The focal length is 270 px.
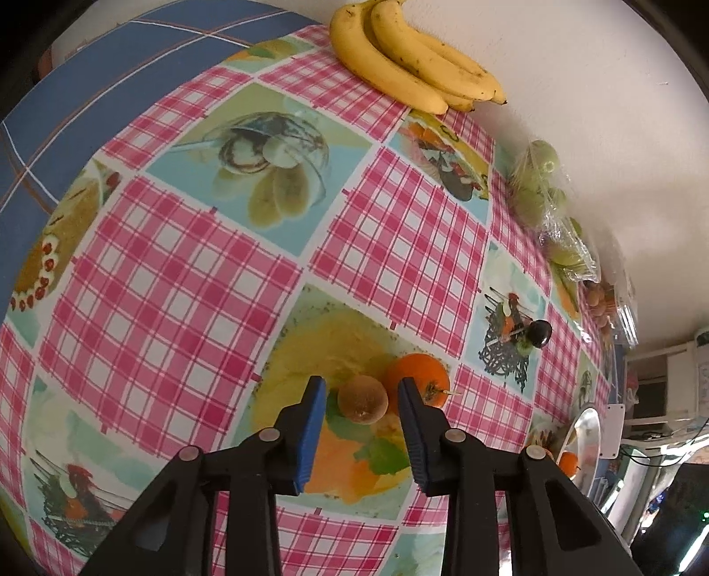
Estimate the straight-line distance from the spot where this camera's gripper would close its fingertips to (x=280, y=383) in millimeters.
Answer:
39

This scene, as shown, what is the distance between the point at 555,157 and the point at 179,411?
42.5cm

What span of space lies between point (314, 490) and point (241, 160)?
0.647 ft

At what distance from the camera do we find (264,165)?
0.144 metres

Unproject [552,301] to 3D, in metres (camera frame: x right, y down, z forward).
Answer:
(0.234, -0.013, 0.270)

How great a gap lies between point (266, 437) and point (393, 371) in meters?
0.082

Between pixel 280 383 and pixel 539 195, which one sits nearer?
pixel 280 383

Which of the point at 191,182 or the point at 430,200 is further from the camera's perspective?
the point at 430,200

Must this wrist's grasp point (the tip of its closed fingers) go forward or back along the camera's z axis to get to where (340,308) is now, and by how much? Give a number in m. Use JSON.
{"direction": "forward", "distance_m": 0.021}

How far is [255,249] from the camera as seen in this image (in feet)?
0.443

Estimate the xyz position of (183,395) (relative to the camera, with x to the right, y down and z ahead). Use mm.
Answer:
(-84, 40, 107)

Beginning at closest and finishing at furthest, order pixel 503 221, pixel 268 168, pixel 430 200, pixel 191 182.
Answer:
pixel 191 182 < pixel 268 168 < pixel 430 200 < pixel 503 221

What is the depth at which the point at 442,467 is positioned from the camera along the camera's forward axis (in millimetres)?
69

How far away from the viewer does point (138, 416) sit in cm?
9.3

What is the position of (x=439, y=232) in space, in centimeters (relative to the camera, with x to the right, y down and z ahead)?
(6.2, -6.1, 19.7)

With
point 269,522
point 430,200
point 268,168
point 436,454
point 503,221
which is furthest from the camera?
point 503,221

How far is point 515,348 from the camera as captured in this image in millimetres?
221

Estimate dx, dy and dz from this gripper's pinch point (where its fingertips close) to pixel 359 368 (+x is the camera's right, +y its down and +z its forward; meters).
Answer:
(0.000, -0.003, 0.019)

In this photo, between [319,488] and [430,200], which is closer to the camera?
[319,488]

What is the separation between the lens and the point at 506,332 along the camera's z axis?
0.218 meters

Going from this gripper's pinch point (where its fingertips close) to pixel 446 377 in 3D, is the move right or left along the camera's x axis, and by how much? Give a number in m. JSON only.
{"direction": "right", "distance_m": 0.047}

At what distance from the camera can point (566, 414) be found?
0.863ft

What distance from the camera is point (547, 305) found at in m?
0.263

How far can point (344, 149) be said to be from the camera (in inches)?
6.77

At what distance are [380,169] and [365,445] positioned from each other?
188mm

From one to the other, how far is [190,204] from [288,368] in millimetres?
106

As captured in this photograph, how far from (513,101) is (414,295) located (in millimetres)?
323
